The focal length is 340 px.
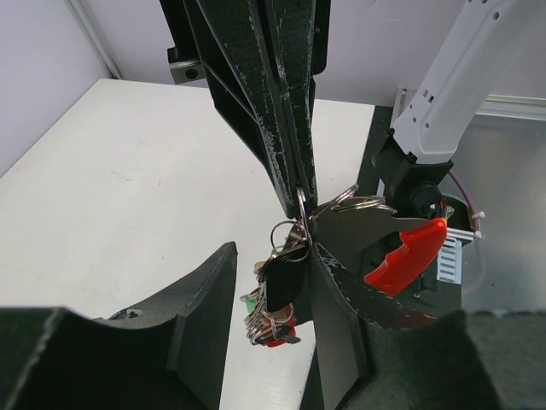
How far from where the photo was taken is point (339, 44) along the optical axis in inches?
25.41

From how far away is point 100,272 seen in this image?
1.703 feet

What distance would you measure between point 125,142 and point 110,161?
56 millimetres

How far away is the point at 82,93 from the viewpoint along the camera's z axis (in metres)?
0.82

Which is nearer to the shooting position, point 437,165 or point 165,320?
point 165,320

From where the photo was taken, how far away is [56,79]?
2.470ft

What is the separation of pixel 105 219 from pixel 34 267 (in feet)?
0.43

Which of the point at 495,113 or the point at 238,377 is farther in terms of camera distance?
the point at 495,113

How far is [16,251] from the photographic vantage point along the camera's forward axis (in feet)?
1.86

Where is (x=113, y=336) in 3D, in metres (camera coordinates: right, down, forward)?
(-0.021, 0.017, 0.044)

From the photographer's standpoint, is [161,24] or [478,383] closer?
[478,383]

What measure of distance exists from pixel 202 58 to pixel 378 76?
2.023 feet

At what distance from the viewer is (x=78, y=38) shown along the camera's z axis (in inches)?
30.76

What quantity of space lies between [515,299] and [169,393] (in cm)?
48.2

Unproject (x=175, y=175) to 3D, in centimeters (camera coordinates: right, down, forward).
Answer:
(-18.4, -6.4, 61.8)

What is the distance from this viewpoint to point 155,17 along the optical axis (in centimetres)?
72.3

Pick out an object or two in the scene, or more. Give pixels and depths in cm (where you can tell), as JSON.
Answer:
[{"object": "red tag", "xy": [408, 256]}, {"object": "keyring", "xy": [287, 232]}, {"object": "black-headed key", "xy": [281, 291], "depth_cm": 15.9}]

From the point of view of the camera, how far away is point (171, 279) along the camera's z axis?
496 mm
